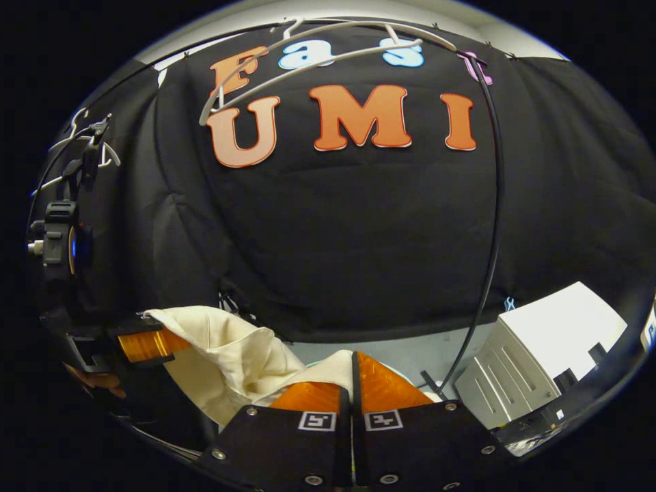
From the camera, how far is the spot at pixel [387, 162] (mm)? Digits only.
744

Give the depth of the spot at pixel [294, 325] relative to the camera. In mm, please. Digits only.
1122

does the spot at pixel [439, 171] sit closer to the lens than the spot at pixel [397, 353] does
yes

What's the range from the camera to the spot at pixel [344, 223] (mm)? Digits only.
853

Determine whether the spot at pixel [302, 190] is located at a distance greater than 2000mm from the camera.
no

How far back from the lens is the spot at pixel [508, 141] (mm)? Digits only.
659

How far are the spot at pixel [508, 141] and the spot at pixel [302, 190] from each other (mm)? Digits only.
1018

